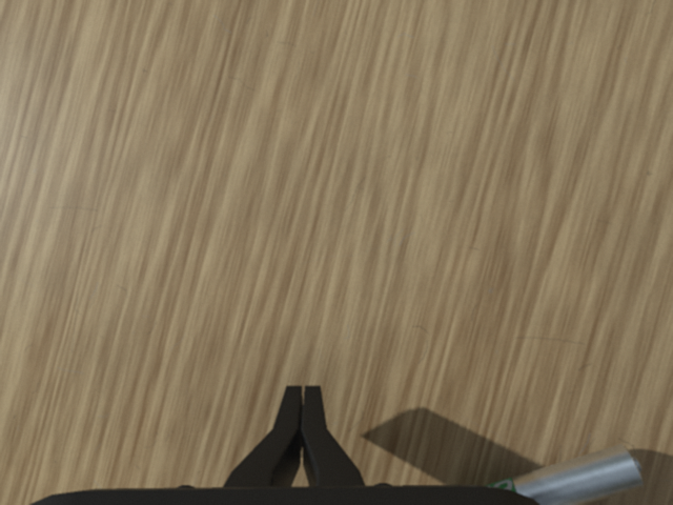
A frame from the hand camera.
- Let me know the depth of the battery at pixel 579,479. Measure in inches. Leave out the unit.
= 5.1
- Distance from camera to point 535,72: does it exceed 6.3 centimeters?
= Yes
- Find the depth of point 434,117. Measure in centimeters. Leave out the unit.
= 15.1
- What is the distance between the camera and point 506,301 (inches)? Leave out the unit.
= 5.7
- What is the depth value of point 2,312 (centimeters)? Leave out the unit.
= 17.8
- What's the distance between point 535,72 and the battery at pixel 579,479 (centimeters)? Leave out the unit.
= 10.6
